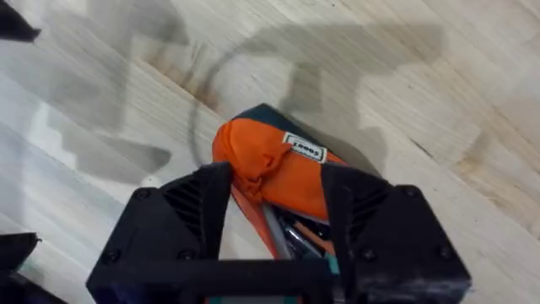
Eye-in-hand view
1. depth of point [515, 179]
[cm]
About 28.8 cm.
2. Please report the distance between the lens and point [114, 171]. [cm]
About 30.8 cm.
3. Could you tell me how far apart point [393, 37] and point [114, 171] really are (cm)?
About 29.0 cm.
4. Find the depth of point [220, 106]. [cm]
About 28.6 cm.
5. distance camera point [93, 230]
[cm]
About 32.7 cm.
